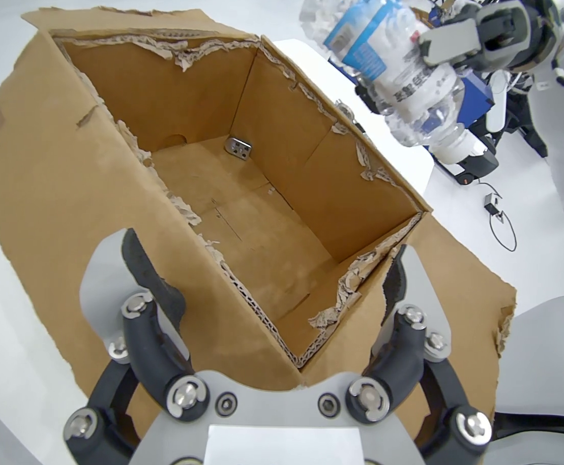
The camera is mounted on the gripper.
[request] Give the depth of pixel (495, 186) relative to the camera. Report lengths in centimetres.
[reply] Close to 276.9 cm.
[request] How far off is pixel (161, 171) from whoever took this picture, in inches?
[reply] Around 12.9 in.
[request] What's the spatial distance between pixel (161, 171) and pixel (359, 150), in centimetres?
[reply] Around 25.9 cm, point to point.
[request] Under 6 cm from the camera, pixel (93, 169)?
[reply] nope
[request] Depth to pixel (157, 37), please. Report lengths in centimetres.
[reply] That's 22.8 cm.
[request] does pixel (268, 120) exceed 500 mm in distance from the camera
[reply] nope
